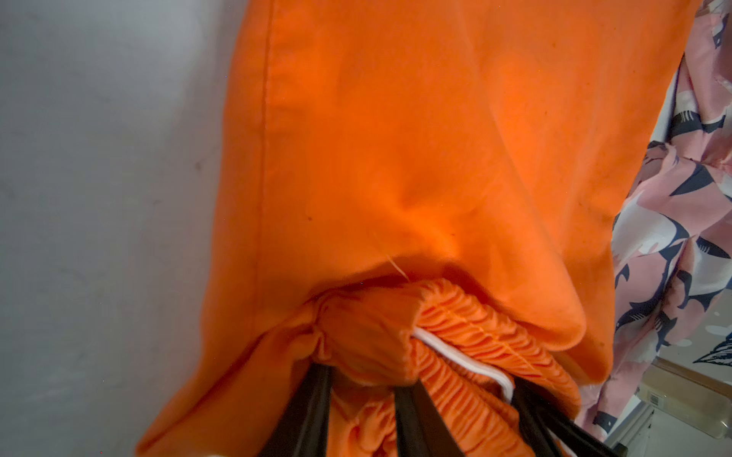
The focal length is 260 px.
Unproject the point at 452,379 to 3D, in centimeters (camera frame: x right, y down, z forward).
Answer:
(3.7, 5.9, 10.4)

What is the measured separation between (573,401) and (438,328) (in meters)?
0.098

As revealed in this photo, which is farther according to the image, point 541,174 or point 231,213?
point 541,174

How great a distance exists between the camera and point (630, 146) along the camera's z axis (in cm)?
19.0

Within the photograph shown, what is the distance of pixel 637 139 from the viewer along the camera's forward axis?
0.631 feet

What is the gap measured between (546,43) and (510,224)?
0.296ft

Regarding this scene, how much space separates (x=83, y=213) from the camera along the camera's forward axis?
62 mm

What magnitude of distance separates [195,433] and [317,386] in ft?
0.119

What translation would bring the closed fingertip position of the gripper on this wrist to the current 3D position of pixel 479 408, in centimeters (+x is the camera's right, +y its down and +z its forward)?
(4.8, 2.2, 1.1)

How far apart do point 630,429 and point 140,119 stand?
71.7cm

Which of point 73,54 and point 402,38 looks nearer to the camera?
point 73,54

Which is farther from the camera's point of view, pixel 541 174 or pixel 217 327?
pixel 541 174

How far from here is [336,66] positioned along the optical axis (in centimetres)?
7.5

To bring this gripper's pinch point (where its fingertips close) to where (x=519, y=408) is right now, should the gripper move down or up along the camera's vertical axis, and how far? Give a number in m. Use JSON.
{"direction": "down", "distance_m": 0.034}

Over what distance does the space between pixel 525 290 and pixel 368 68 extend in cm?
11.0

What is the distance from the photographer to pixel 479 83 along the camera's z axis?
0.293ft

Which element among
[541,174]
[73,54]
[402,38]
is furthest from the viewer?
[541,174]

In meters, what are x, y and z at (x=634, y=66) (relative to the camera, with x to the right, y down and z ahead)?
(0.184, -0.100, 0.173)

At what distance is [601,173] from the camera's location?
0.180 metres

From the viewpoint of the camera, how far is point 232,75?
0.070 meters

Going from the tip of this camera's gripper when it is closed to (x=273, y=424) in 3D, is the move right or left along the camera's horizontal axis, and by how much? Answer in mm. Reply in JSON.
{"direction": "left", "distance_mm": 26}

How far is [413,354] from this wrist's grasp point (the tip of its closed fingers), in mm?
20

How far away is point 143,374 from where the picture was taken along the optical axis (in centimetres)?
7.4

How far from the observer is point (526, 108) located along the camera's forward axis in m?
0.124

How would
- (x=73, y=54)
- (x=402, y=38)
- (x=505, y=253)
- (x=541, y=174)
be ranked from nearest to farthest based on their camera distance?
(x=73, y=54), (x=402, y=38), (x=505, y=253), (x=541, y=174)

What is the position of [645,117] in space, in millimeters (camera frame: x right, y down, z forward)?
(212, -74, 191)
